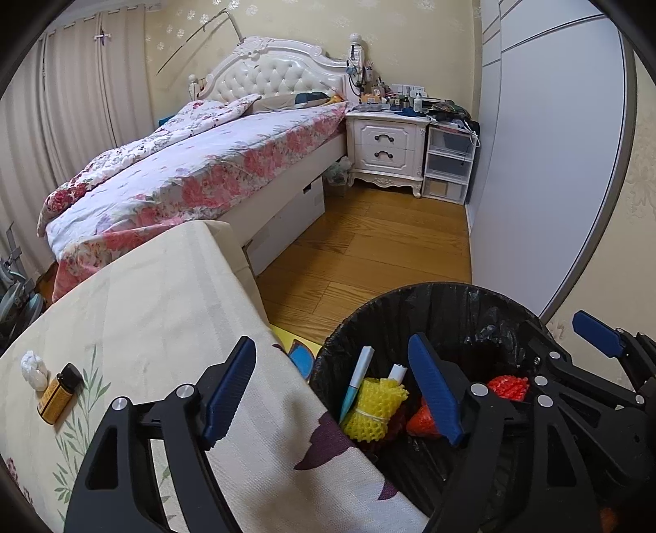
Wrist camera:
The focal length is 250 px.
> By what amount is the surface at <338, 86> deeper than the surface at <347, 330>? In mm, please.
1269
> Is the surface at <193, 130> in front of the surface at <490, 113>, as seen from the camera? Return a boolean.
false
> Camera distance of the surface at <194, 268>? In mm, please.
221
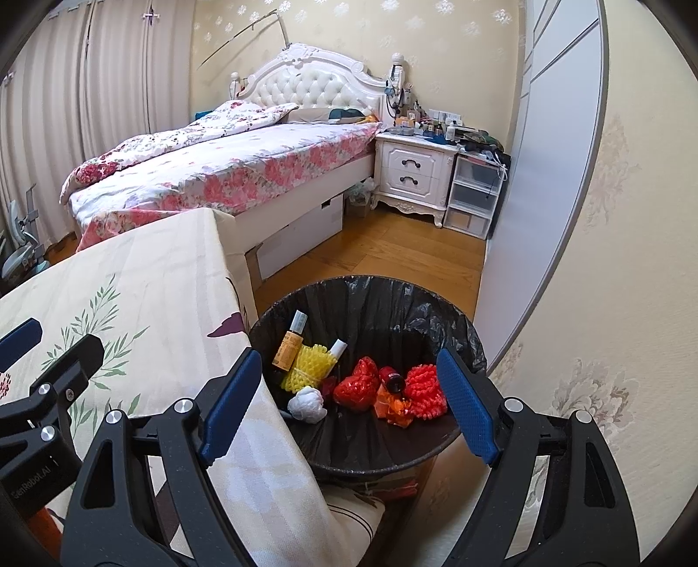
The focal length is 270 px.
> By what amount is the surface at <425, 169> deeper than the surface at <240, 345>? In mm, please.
1367
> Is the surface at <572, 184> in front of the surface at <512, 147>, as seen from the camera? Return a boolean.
true
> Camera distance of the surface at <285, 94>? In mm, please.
1988
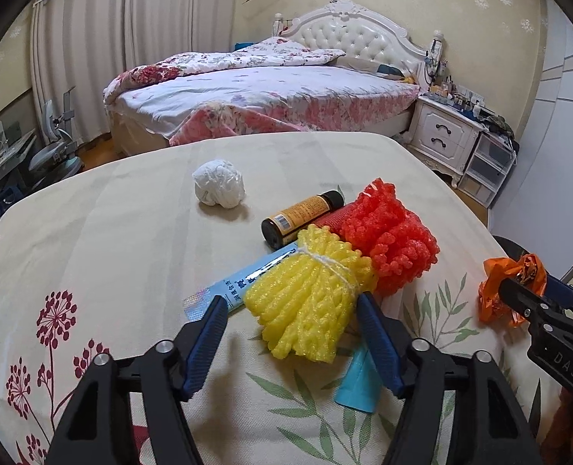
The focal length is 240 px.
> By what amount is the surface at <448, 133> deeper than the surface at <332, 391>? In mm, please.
1200
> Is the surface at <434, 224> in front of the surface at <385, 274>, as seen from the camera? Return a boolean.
false
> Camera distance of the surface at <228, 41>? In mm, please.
2263
